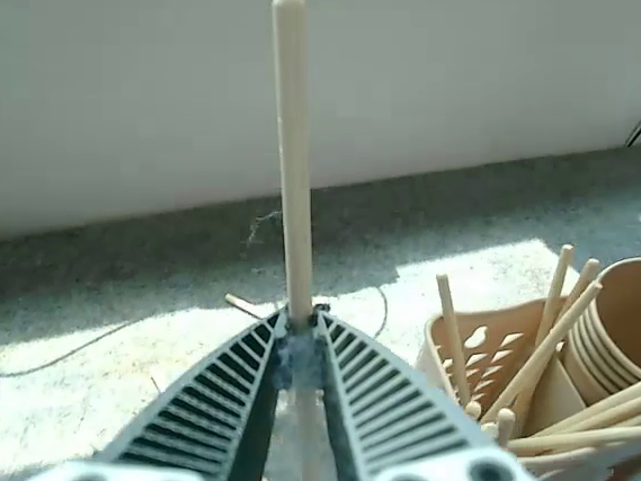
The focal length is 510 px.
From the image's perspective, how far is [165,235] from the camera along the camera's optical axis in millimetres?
490

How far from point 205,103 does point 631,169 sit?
0.543 meters

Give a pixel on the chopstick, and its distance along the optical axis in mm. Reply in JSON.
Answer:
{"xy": [291, 142], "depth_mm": 110}

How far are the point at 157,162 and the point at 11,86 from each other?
12.9cm

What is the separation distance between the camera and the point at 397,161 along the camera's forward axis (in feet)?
1.904

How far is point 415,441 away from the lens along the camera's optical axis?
85 mm

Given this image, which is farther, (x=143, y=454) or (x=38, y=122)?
(x=38, y=122)

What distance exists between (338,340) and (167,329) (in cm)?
32.7

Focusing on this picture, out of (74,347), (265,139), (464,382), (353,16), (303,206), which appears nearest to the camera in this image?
(303,206)

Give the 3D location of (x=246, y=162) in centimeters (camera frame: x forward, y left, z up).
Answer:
(51.3, 7.5, 7.8)

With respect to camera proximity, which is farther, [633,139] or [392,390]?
[633,139]

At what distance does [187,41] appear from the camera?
0.412 metres

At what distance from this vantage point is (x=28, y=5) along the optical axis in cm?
35.8

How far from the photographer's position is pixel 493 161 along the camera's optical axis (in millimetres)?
635

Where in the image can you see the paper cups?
[634,312]

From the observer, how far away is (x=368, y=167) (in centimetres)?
57.3

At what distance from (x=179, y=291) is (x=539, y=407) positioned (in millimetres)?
295

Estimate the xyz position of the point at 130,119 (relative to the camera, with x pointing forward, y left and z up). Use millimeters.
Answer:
(442, 165, 104)

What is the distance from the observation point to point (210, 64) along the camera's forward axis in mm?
432

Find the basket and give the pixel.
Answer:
[471, 338]
